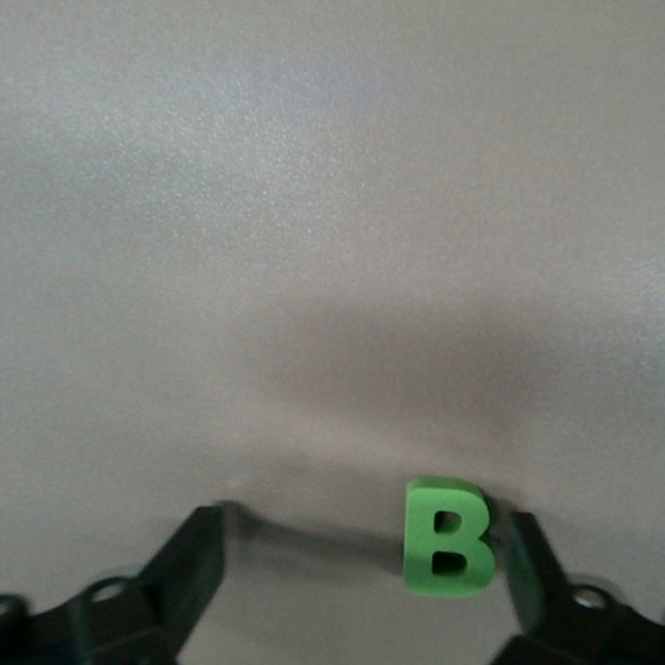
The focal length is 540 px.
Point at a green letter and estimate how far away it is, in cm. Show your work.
Location: (448, 554)
Edges: (449, 478), (449, 596)
Apparent size = 596 - 478 = 118 px
Actual size ≈ 3.2 cm
Depth = focal length · actual size / apparent size = 540 · 3.2 / 118 = 14.6 cm
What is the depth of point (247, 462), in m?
0.149
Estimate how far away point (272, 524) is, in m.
0.152
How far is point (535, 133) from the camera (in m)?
0.136
